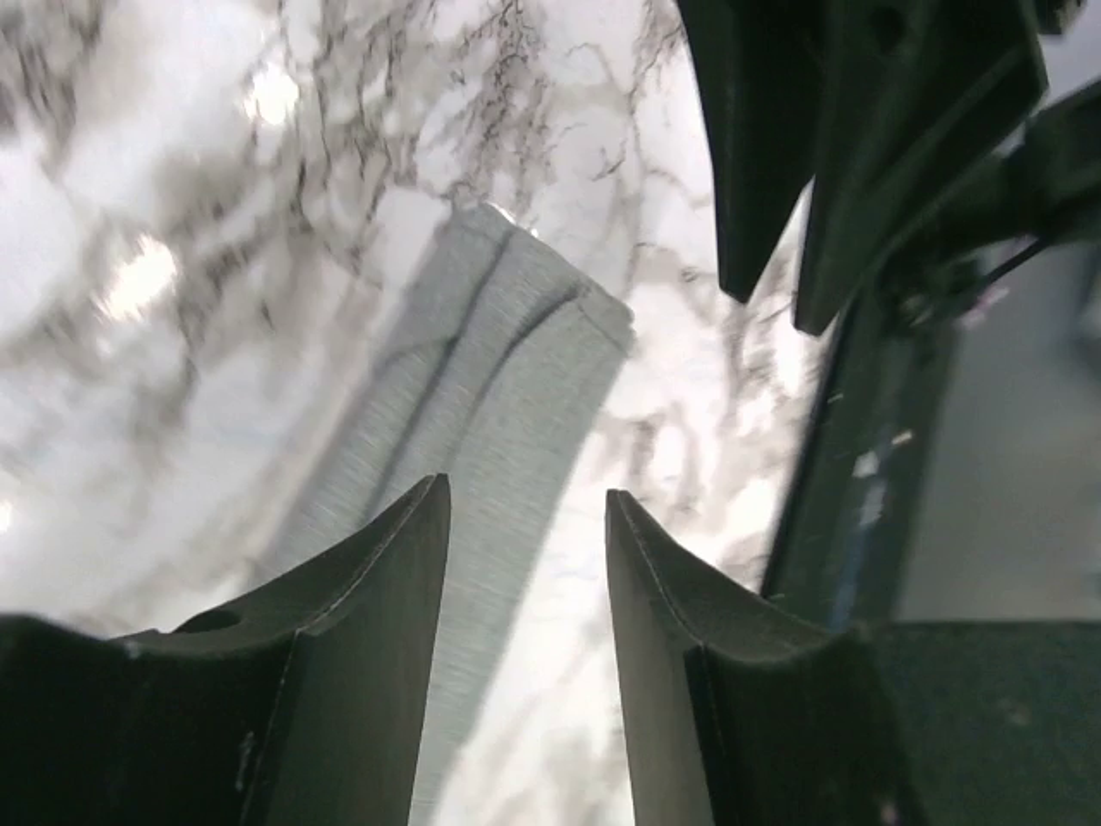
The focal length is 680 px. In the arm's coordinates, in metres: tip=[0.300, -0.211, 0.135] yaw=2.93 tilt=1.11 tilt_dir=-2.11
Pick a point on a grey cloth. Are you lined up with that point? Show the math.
Grey cloth: at (506, 351)
Going straight down, the gripper lands at: (364, 510)
Gap right in the image ≈ 0.059 m
Gap up in the image ≈ 0.067 m
Image right, in the arm's axes = (cos(yaw), sin(yaw)) = (cos(2.93), sin(2.93)) = (-0.978, 0.210)
Image up, in the arm's axes = (-sin(yaw), cos(yaw)) = (-0.210, -0.978)
Move = gap right × image right + gap up × image up = 0.059 × (-0.978, 0.210) + 0.067 × (-0.210, -0.978) = (-0.072, -0.053) m
New position = tip + move = (0.300, -0.211) + (-0.072, -0.053) = (0.228, -0.264) m
Length of the move = √((-0.072)² + (-0.053)²) = 0.089 m
Lined up (within 0.02 m)? 0.089 ≥ 0.02, so no
